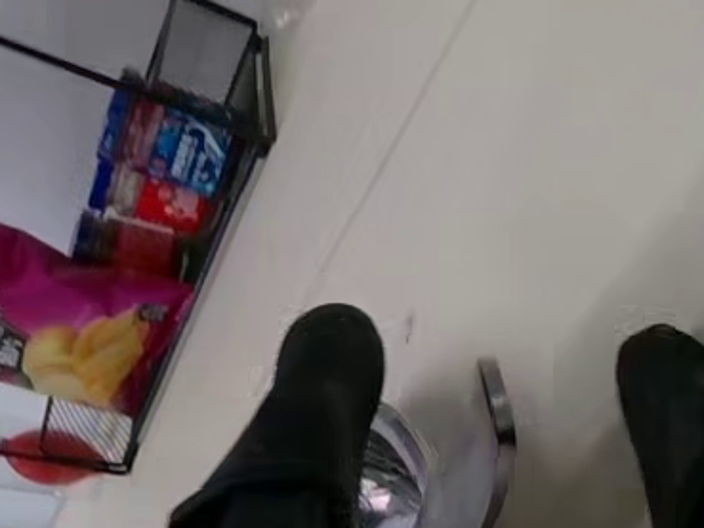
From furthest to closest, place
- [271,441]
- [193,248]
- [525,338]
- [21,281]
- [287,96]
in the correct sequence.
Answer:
[193,248] → [21,281] → [287,96] → [525,338] → [271,441]

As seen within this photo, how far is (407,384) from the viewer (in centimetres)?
18.2

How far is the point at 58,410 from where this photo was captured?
56.9cm

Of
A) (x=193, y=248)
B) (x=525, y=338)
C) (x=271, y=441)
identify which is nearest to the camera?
(x=271, y=441)

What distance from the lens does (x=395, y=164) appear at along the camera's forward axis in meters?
0.24

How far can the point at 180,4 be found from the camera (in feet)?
1.74

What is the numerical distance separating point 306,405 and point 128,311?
44.7cm

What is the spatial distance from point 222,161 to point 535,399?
34.9 cm

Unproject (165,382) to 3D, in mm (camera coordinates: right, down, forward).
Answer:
(-129, 83, 533)

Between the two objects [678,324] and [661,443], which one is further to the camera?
[678,324]

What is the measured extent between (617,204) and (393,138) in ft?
0.42

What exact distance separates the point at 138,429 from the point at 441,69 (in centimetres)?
41.8

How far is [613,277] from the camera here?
0.396 ft

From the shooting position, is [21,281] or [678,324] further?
[21,281]

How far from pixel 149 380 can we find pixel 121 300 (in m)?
0.08

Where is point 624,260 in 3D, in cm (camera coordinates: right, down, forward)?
(4.5, -0.1, 12.0)

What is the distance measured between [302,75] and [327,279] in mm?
176

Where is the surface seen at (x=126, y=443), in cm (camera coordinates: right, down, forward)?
(-16.8, 13.6, 57.6)

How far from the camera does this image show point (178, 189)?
0.49 metres

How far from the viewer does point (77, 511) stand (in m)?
0.81

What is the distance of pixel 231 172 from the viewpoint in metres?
0.46

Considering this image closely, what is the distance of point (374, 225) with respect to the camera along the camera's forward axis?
241mm

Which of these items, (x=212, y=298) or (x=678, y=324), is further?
(x=212, y=298)
